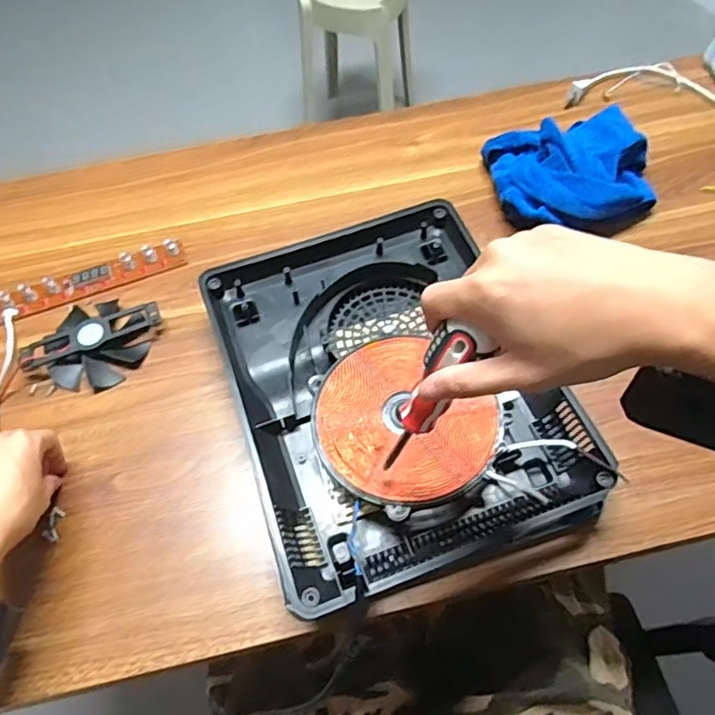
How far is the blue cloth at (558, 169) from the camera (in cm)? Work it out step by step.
Endpoints: (481, 158), (647, 158)
True size ≈ 18.5 cm
Size in pixels = 647 - 481 = 166 px
Focal length ≈ 600 px
Depth = focal length * true size / size in pixels = 600 * 18.5 / 166 = 66.9 cm
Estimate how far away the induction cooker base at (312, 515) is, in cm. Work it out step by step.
Endpoints: (357, 224), (464, 565)
True size ≈ 32.9 cm
Size in pixels = sqrt((464 - 357)^2 + (565 - 224)^2) = 357 px
Depth = focal length * true size / size in pixels = 600 * 32.9 / 357 = 55.3 cm
